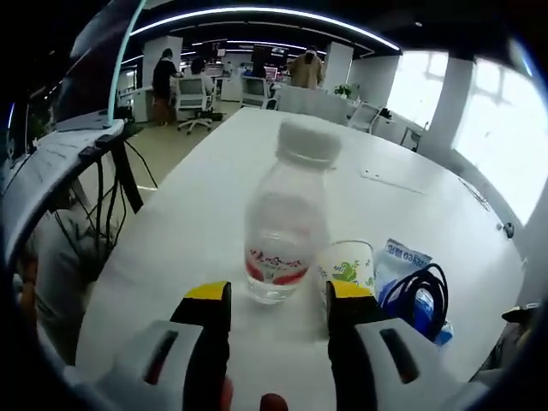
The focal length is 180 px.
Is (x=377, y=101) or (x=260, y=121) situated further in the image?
(x=377, y=101)

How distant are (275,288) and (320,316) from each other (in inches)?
3.10

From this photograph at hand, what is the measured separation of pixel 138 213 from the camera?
0.224m

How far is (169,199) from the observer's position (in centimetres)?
26.2

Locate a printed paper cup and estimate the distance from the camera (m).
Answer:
(347, 266), 0.155 m

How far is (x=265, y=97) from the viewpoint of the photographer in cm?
226.5

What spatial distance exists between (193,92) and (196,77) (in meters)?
0.243

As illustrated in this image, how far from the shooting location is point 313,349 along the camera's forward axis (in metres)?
0.135

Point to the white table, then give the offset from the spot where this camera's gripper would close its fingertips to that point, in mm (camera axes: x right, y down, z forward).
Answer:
(213,223), offset (-90, -24, 119)

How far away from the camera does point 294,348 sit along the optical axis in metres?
0.134

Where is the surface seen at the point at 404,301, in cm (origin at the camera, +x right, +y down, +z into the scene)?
(13.4, 10.5, 13.8)

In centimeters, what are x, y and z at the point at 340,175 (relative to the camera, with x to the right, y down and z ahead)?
(14.7, -6.8, 41.7)

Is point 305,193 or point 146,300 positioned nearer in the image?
point 305,193

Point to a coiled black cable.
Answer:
[417, 295]

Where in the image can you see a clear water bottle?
[278,223]

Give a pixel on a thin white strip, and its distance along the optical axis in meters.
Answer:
(390,182), 0.452 meters

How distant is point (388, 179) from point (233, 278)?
496mm

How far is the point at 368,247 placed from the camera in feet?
0.568

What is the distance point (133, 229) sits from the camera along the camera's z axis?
0.655ft

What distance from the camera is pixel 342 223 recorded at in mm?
288

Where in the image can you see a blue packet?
(404, 257)

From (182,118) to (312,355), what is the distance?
3.317m

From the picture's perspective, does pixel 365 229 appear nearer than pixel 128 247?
No
